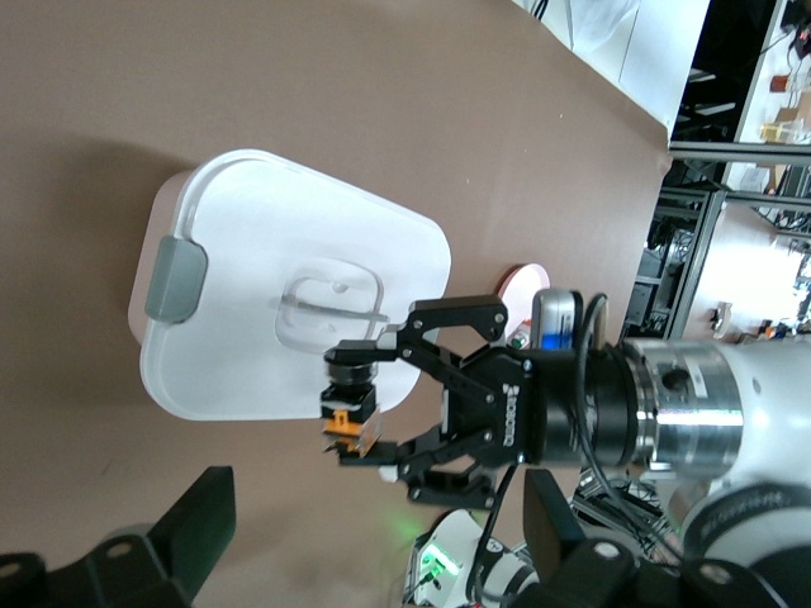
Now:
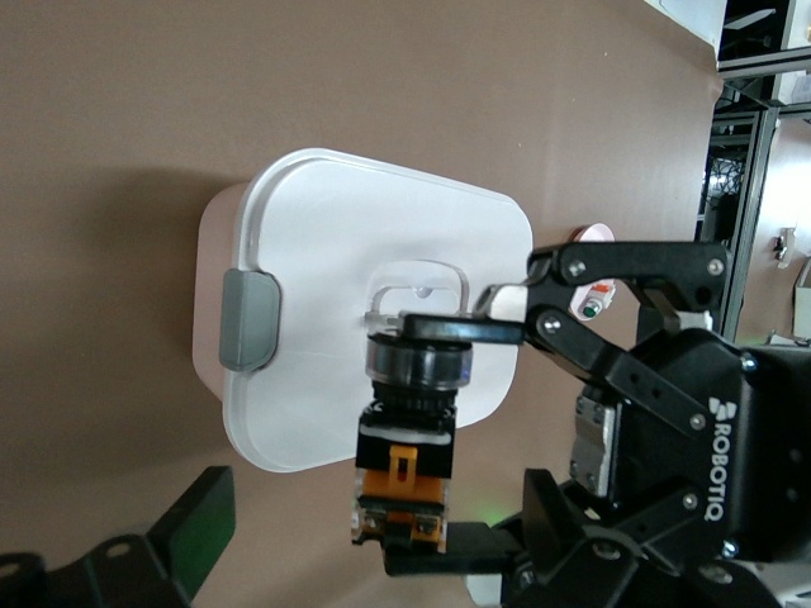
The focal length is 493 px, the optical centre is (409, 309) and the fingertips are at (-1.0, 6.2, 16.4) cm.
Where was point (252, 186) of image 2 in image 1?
[197, 172]
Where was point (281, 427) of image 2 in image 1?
[190, 376]
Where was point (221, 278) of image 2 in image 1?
[158, 242]
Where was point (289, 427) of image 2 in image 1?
[197, 378]
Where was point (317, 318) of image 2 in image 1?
[238, 291]
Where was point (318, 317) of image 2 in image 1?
[239, 290]
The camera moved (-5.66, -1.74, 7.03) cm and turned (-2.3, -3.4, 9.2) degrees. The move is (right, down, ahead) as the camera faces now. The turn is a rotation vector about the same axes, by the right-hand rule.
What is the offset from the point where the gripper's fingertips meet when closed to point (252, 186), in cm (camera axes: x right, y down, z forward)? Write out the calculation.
In image 1: (197, 172)
Lens distortion: small
Without the rotation = (197, 172) rotated by (2.3, 3.4, -9.2) degrees = (208, 187)
Shift in x = 208 - 252 = -44 px
Pixels from centre = 208 - 409 = -201 px
Depth = (focal length * move right - pixels from centre * move ahead) / shift = (493 * (-5.66) - (-201) * 7.03) / (-44) = (-2790.38 - (-1413.03)) / (-44) = -1377.35 / (-44) = 31.3 cm
Right of the camera = (x - centre x) * depth / focal length = (252 - 409) * 31.3 / 493 = -10.0 cm
Down from the camera = (y - centre y) * depth / focal length = (186 - 309) * 31.3 / 493 = -7.8 cm
Offset = (right, down, depth) - fingertips = (-10.0, -7.8, 31.3) - (-1.0, 6.2, 16.4) = (-9.0, -14.0, 14.9) cm
Is that point where the fingertips would close? no
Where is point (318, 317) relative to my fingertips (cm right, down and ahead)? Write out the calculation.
In image 1: (239, 290)
Lens distortion: small
Without the rotation = (239, 290) rotated by (2.3, 3.4, -9.2) degrees = (268, 295)
Shift in x = 268 - 318 = -50 px
Pixels from centre = 268 - 409 = -141 px
Depth = (focal length * move right - pixels from centre * move ahead) / shift = (493 * (-5.66) - (-141) * 7.03) / (-50) = (-2790.38 - (-991.23)) / (-50) = -1799.15 / (-50) = 36.0 cm
Right of the camera = (x - centre x) * depth / focal length = (318 - 409) * 36.0 / 493 = -6.6 cm
Down from the camera = (y - centre y) * depth / focal length = (317 - 309) * 36.0 / 493 = 0.6 cm
Offset = (right, down, depth) - fingertips = (-6.6, 0.6, 36.0) - (-1.0, 6.2, 16.4) = (-5.6, -5.6, 19.6) cm
Is that point where the fingertips would close? no
